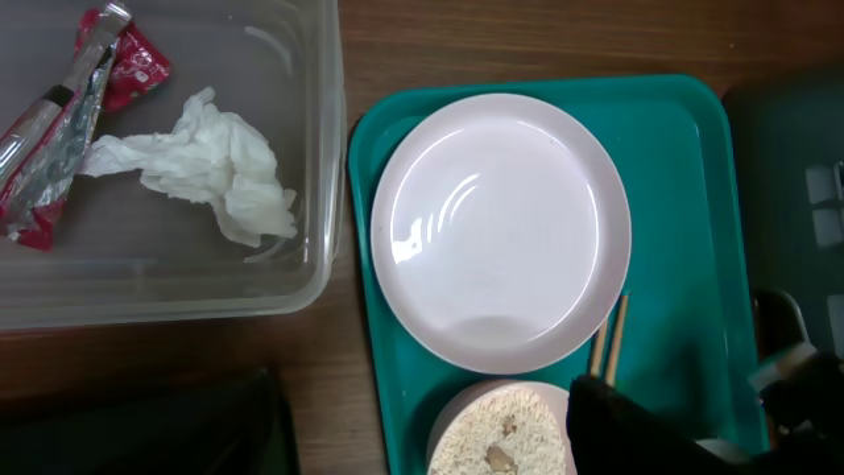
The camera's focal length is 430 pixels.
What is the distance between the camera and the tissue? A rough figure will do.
226 mm.
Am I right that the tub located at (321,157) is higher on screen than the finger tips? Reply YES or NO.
YES.
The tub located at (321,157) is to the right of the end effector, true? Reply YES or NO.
NO.
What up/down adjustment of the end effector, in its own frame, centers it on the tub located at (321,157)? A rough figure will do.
23 mm up.
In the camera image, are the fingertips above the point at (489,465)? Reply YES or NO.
YES.
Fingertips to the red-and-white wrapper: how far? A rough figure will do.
229 mm.
